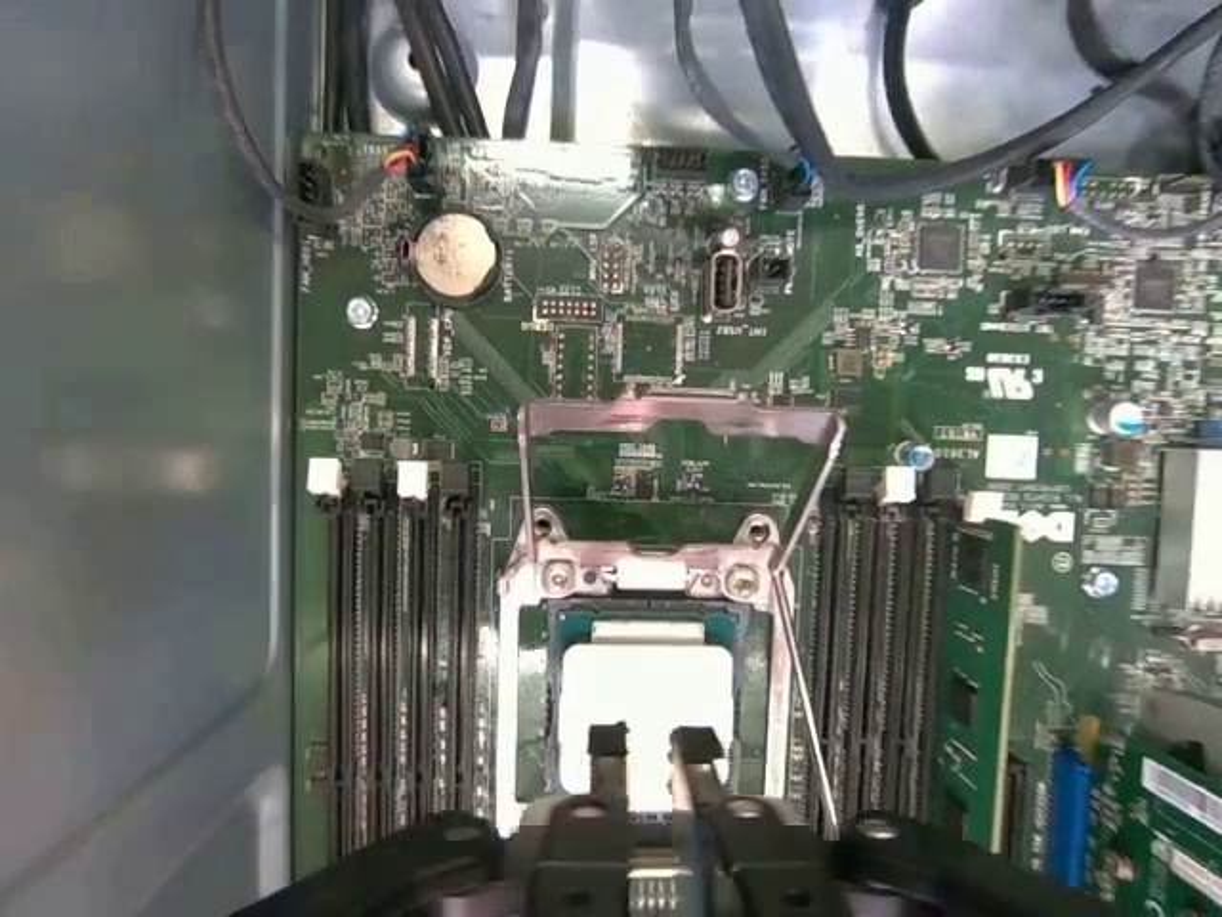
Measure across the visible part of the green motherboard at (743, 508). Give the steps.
True span ≈ 22.8 cm
Endpoints: (297, 505), (1160, 511)
Span in pixels = √((1160 − 297)² + (511 − 505)²) = 863 px
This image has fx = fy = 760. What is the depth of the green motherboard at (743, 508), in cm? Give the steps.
Depth = focal length × true span ÷ span in pixels = 760 × 22.8 ÷ 863 = 20.1 cm
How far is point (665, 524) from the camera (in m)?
0.197
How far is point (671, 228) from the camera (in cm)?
19.2
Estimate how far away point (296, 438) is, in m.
0.192
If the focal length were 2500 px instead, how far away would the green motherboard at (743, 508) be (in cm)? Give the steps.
Depth = focal length × true span ÷ span in pixels = 2500 × 22.8 ÷ 863 = 66.0 cm
